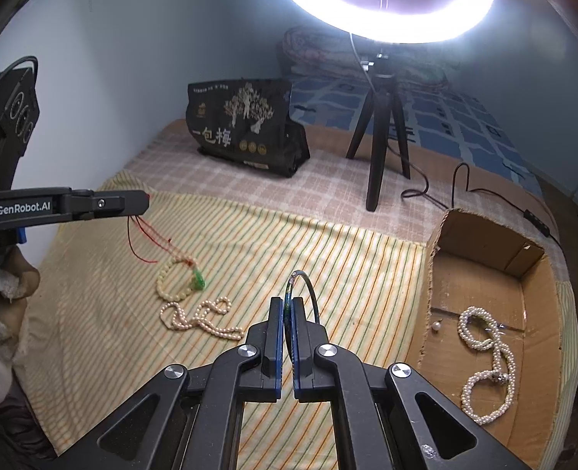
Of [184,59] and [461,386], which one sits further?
[184,59]

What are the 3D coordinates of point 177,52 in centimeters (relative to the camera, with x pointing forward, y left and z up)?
(44.7, 29.8, 50.2)

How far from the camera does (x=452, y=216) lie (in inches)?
7.96

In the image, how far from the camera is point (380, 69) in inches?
8.47

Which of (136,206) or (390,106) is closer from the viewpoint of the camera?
(136,206)

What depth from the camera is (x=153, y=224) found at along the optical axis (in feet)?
1.01

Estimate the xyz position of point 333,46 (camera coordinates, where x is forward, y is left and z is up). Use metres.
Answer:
(0.732, -0.184, 0.773)

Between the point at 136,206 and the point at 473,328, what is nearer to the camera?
the point at 136,206

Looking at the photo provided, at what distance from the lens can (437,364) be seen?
0.16 m

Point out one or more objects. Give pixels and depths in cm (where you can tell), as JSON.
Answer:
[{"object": "dark bangle", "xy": [310, 290]}, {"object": "striped sheet", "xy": [329, 256], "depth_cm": 25.0}, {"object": "red cord", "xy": [152, 237]}, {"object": "bead bracelet", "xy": [164, 279]}]

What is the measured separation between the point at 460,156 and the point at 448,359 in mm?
451

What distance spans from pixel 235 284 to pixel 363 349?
5.59 inches

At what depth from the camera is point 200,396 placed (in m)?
0.06

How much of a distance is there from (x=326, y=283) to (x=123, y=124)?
0.56 meters

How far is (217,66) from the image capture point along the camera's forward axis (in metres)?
0.60

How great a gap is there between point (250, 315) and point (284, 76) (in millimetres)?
1056

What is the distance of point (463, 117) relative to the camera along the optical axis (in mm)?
596

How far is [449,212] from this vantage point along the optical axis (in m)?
0.20
